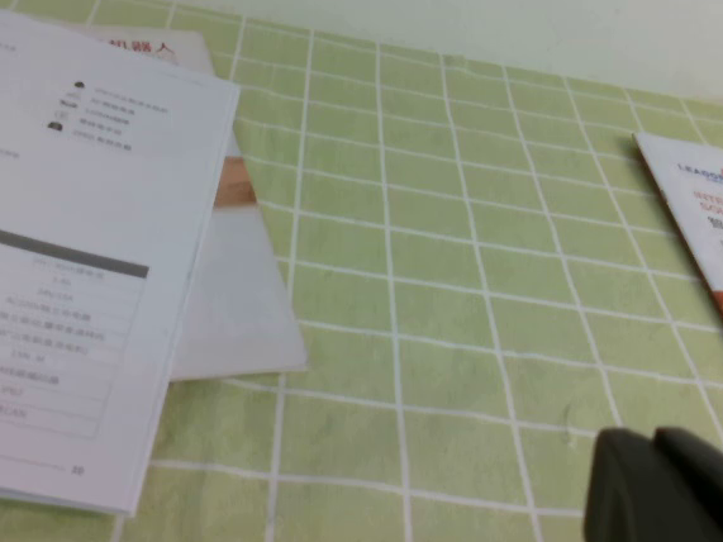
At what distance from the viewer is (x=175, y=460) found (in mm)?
274

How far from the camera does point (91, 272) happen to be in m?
0.32

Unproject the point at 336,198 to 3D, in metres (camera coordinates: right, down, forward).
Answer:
(-0.014, -0.040, 0.417)

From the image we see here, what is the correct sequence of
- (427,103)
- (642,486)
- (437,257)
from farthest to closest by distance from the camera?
(427,103) > (437,257) > (642,486)

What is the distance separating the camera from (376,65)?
549mm

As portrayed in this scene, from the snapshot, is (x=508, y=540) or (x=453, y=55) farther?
(x=453, y=55)

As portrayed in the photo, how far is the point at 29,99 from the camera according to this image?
1.274 feet

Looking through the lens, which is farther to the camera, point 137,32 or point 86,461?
point 137,32

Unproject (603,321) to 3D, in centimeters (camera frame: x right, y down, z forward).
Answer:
(12.2, 2.5, 39.2)

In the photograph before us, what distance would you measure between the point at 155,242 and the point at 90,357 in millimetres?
74

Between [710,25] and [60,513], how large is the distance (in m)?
0.56

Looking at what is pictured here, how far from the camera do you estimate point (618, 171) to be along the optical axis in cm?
51.5

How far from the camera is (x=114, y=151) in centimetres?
38.1

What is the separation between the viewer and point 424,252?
15.72 inches

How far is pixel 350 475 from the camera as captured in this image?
28.6 centimetres

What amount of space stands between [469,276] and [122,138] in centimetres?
19.0

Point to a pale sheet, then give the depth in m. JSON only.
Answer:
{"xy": [237, 299], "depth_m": 0.339}

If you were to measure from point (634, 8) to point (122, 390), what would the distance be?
47.1 cm
